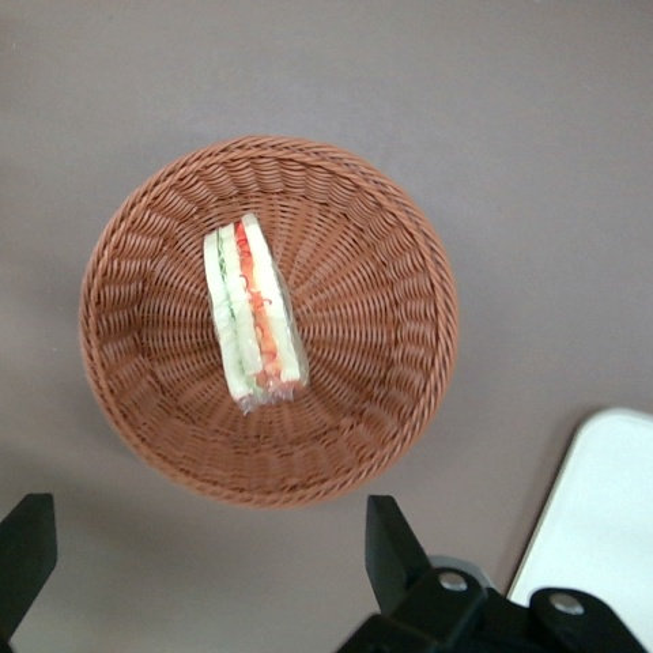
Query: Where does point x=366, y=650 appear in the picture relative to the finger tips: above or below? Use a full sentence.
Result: Point x=366, y=650 appears below the finger tips in the picture.
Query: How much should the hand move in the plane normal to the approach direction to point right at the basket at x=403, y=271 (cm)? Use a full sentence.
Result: Aligning the claw with the basket at x=403, y=271 in the end effector's frame takes 13.3 cm right and 5.8 cm up.
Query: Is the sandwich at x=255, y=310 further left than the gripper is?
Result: No
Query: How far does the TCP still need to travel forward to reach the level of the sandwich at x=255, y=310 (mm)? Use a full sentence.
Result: The approach depth from the fingertips to the sandwich at x=255, y=310 is about 202 mm.
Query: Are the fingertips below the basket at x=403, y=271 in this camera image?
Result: Yes.
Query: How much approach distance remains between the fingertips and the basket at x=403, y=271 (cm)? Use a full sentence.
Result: In the gripper's forward direction, the gap from the tips to the basket at x=403, y=271 measures 27.0 cm.
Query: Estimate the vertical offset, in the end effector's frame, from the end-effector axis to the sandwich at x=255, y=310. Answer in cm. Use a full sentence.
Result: The TCP, moving up or down in the gripper's own frame to center on the sandwich at x=255, y=310, needs to go 3.5 cm up.
